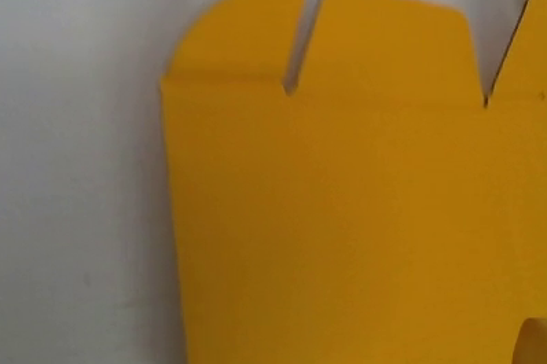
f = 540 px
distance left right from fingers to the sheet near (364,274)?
Right by 1.7 inches.
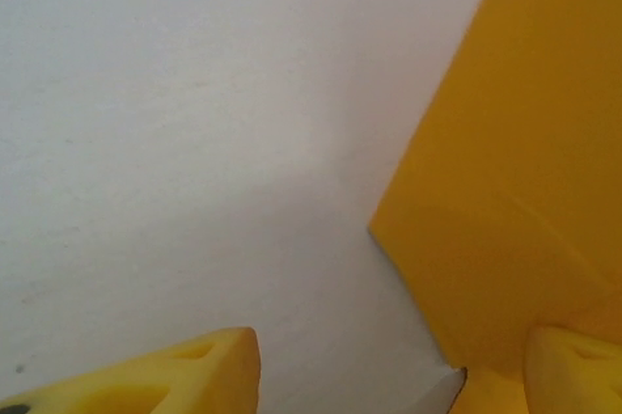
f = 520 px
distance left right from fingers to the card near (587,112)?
Right by 1.0 inches.
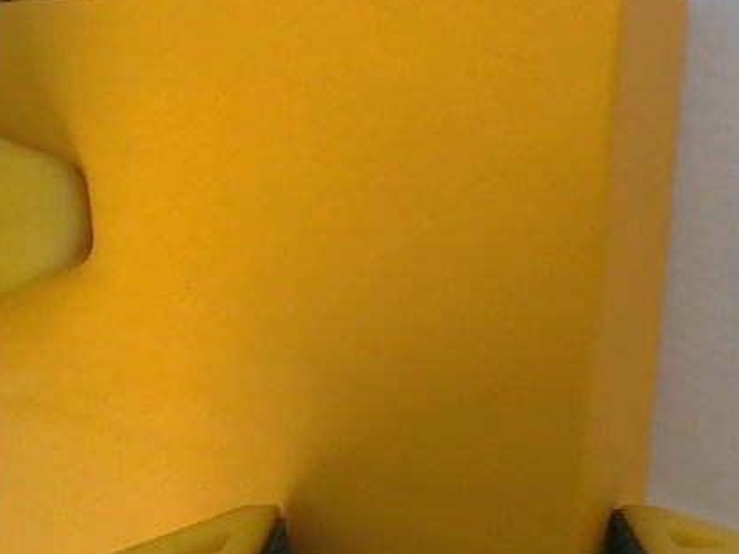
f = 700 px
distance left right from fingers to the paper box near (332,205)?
Left by 0.6 inches.
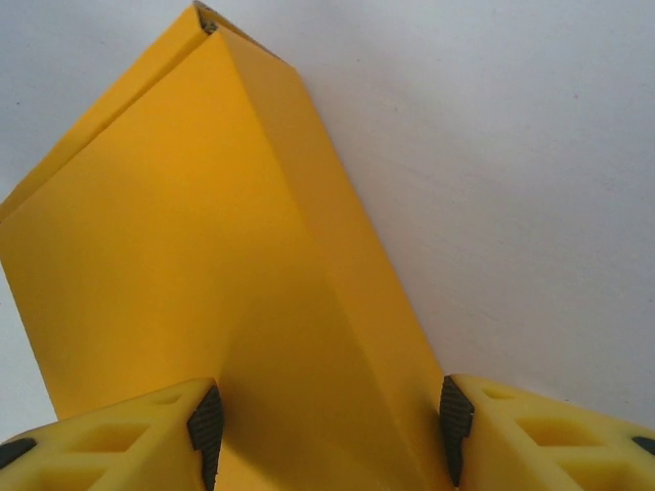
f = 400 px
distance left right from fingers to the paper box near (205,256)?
Left by 1.1 inches.
